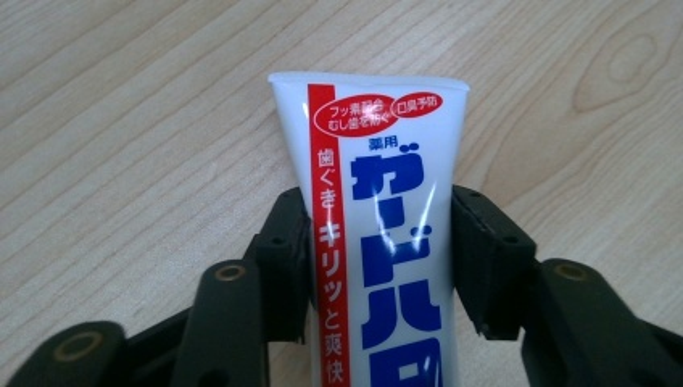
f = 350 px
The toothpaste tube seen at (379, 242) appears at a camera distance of 8.2 cm.
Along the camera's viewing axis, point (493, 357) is 11.5 cm out.
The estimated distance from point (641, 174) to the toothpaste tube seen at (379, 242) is 11.3 cm.
